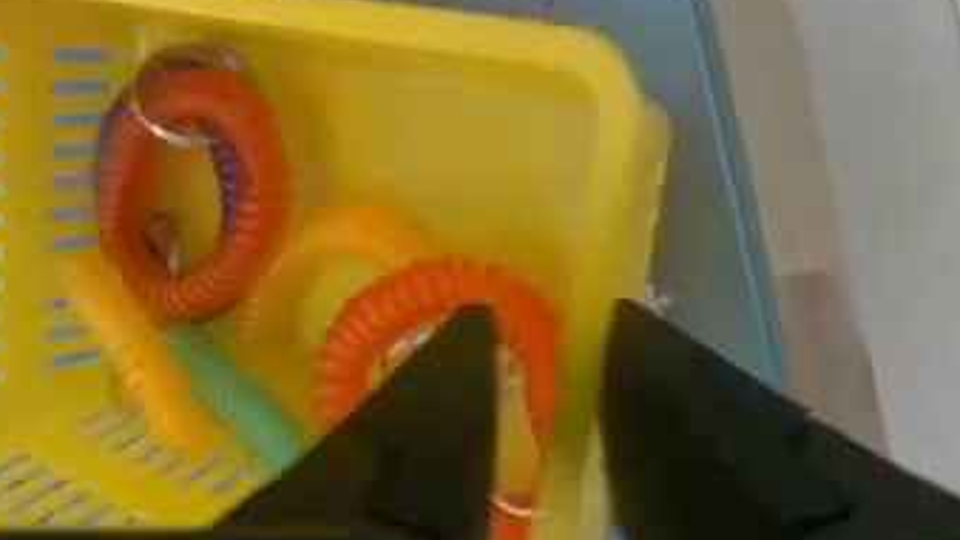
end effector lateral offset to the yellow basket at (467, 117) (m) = left 0.011
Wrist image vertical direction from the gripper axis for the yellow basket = up
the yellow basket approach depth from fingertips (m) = 0.056
